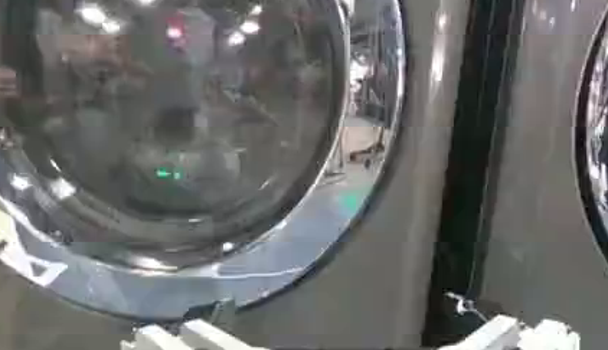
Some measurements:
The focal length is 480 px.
In this image, the depth of the surface at (38, 186) is roughly 61.5 centimetres.
The range from the camera to the surface at (454, 189) is 60.6 centimetres.
The surface at (128, 218) has a depth from the camera of 63.5 centimetres.
The Euclidean distance from the surface at (128, 218) to the surface at (35, 272) measures 12.6 centimetres.
The distance between the lens and the surface at (35, 272) is 58.9 centimetres.
The camera sees the surface at (507, 252) at a depth of 59.5 centimetres.
The surface at (584, 307) and the surface at (41, 25) are 77.5 centimetres apart.
